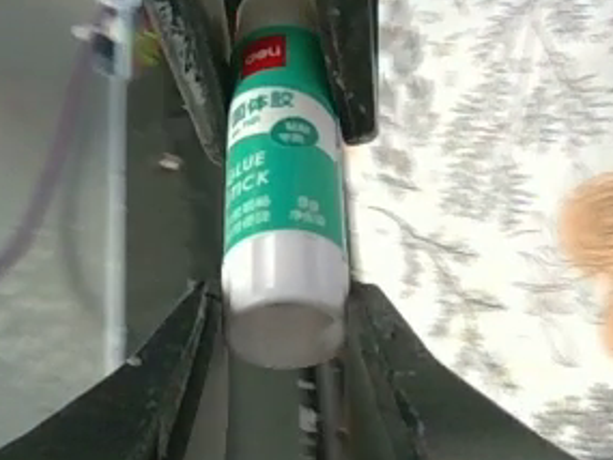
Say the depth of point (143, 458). ~0.080 m
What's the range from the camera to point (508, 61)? ~0.402 m
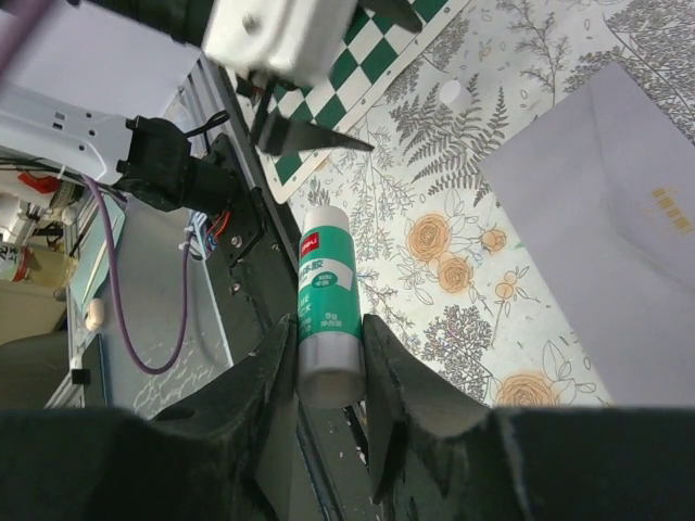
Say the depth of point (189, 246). ~0.645 m
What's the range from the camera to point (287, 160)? ~0.538 m
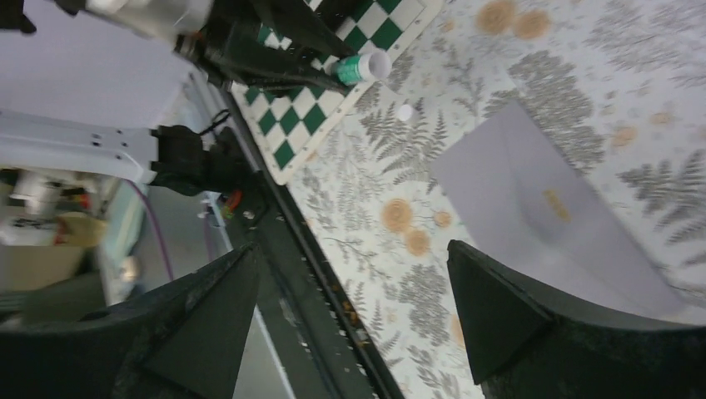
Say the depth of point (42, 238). ~0.834 m
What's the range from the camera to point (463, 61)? ~0.392 m
